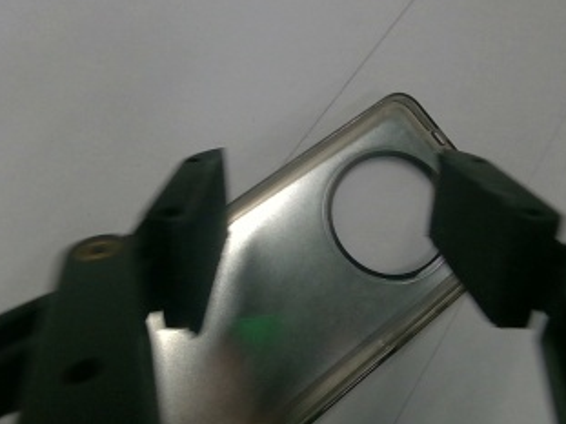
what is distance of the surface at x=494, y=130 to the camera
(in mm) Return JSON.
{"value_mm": 170}
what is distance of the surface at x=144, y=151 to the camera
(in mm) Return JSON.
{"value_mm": 158}
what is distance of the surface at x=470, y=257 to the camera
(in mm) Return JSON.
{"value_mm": 88}
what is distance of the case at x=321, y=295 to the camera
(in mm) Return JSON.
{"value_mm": 152}
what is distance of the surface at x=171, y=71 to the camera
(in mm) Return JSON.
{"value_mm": 166}
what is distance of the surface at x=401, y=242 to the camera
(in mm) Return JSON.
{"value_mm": 158}
